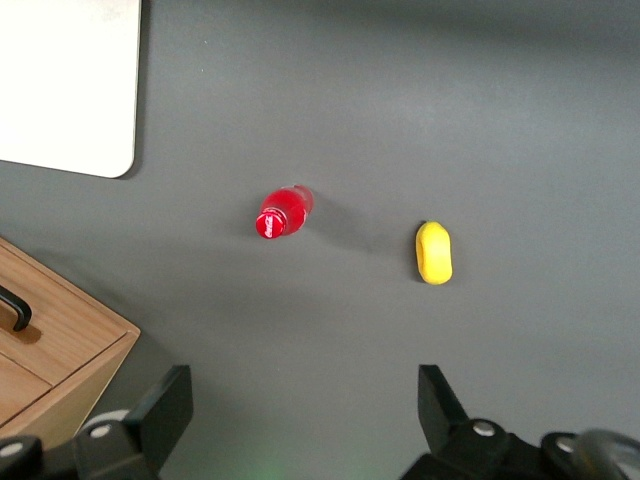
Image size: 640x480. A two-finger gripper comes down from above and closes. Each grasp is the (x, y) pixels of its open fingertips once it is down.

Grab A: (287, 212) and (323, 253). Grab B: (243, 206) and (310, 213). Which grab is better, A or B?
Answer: B

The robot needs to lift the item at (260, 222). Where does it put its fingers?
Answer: [[261, 197], [300, 237]]

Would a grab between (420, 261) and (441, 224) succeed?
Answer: No

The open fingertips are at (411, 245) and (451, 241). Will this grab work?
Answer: Yes

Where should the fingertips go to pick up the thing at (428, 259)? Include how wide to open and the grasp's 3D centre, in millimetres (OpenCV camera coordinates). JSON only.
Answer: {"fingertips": [[408, 252], [452, 249]], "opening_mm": 60, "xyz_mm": [145, 14, 526]}

